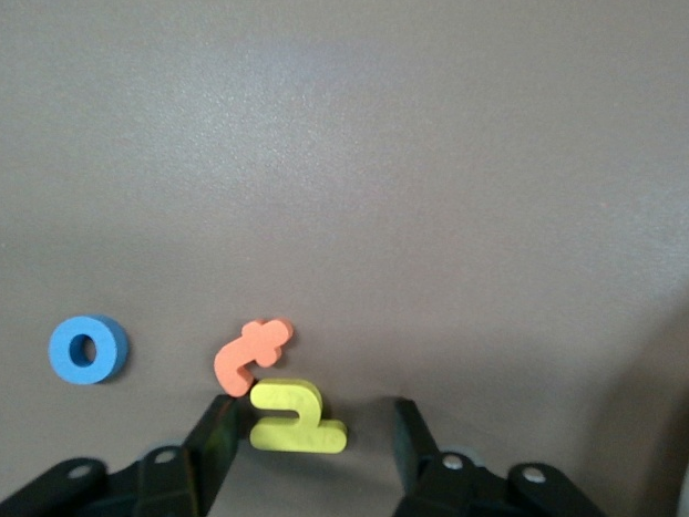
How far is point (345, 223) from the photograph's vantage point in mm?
154

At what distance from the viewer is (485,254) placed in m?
0.15

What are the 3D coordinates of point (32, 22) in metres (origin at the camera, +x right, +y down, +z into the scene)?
(-0.117, -0.089, 0.162)

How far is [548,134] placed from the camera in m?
0.15

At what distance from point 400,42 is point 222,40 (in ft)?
0.21

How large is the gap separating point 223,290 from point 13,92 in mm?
110

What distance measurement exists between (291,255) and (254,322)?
27 mm

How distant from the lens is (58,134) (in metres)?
0.16

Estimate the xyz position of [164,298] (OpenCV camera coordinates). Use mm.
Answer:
(-66, 15, 158)

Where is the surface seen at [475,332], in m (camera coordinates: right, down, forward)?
(0.046, 0.026, 0.151)

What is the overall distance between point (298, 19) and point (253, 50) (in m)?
0.02

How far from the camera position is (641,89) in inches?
5.83

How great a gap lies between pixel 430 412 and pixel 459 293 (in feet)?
0.14

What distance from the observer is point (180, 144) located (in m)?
0.16

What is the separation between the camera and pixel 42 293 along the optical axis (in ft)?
0.53

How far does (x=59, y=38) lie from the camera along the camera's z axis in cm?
16.1

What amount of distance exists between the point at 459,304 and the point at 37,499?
0.13m

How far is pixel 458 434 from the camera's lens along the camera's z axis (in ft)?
0.50
